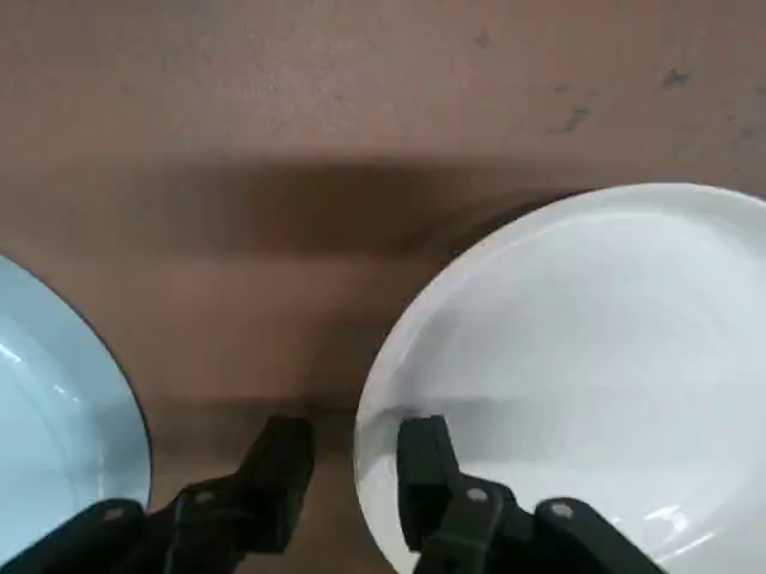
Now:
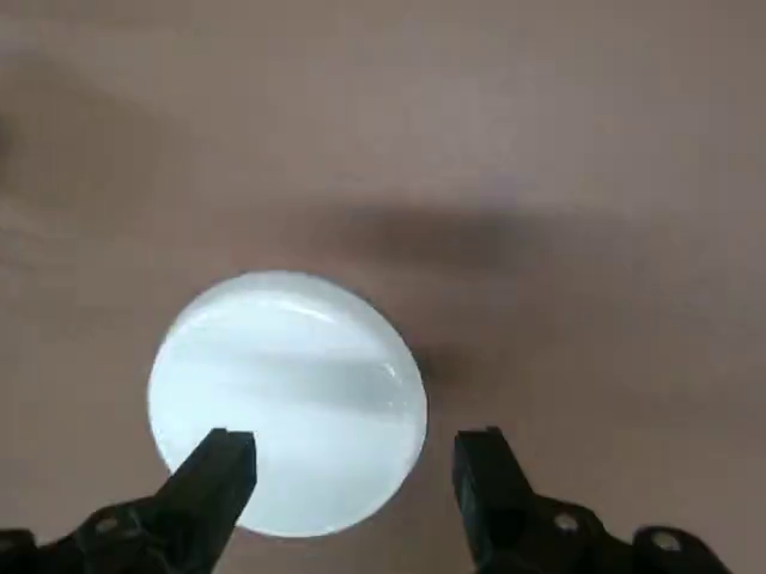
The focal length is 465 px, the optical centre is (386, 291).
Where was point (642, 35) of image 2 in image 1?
out of view
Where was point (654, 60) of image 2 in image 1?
out of view
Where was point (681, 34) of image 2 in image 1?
out of view
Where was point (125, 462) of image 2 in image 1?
out of view
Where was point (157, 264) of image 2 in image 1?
out of view
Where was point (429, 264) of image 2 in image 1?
[75, 143]
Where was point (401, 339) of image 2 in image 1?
[63, 293]
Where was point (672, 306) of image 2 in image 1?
[525, 170]
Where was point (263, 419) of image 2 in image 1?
out of view
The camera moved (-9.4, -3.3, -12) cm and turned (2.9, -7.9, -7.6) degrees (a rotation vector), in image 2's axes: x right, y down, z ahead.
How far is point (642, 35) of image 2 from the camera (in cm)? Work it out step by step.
Same point in image 1: out of view, so can't triangulate
Depth ≈ 23.3 cm
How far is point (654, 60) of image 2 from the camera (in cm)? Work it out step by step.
Same point in image 1: out of view, so can't triangulate
Depth ≈ 23.5 cm
